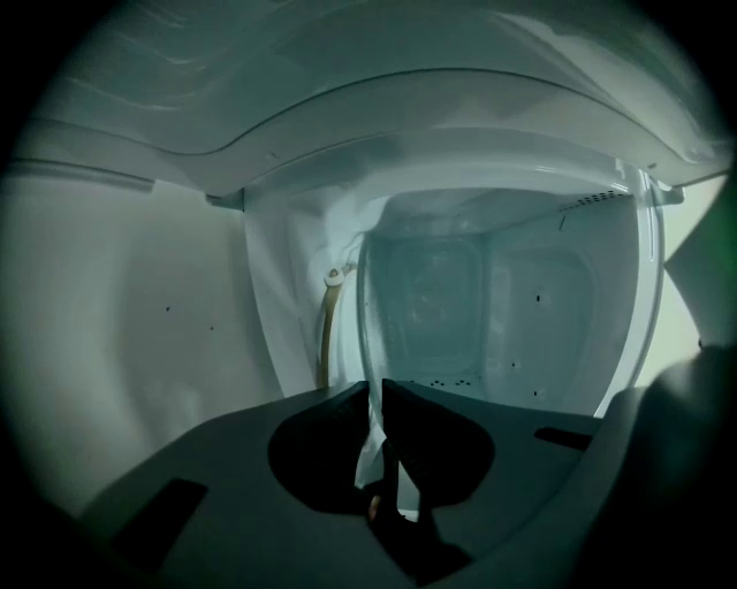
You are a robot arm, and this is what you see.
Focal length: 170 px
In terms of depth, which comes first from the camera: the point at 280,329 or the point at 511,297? the point at 280,329
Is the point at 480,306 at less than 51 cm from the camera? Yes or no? yes
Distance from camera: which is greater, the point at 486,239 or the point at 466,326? the point at 466,326
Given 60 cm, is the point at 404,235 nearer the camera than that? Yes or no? yes
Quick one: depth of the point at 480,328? 29.4 cm
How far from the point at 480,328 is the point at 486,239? 16.2 cm
